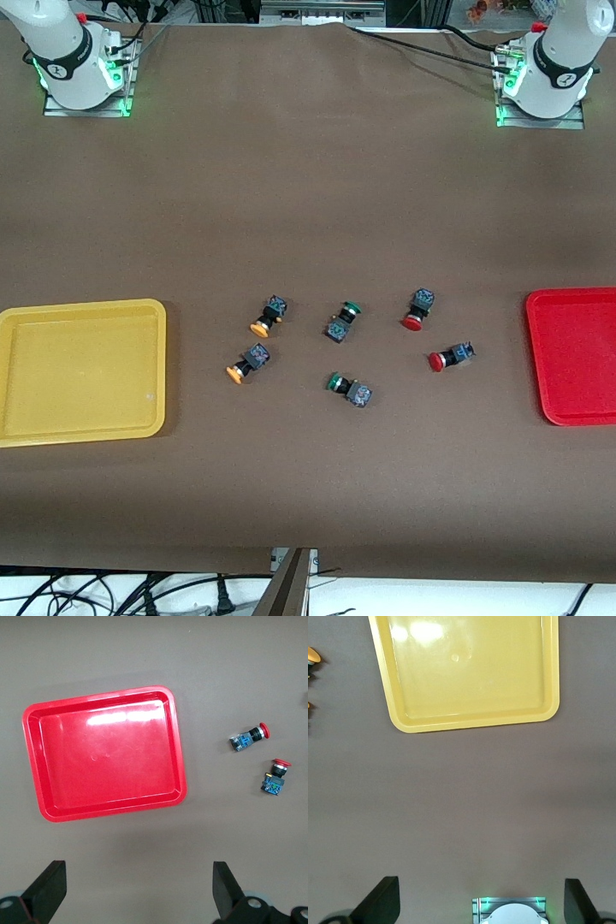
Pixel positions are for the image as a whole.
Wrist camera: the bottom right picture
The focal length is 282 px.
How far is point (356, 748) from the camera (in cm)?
59.4
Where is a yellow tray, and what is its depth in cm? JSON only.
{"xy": [468, 664], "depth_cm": 54.8}
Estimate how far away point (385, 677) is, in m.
0.530
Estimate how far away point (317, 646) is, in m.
0.528
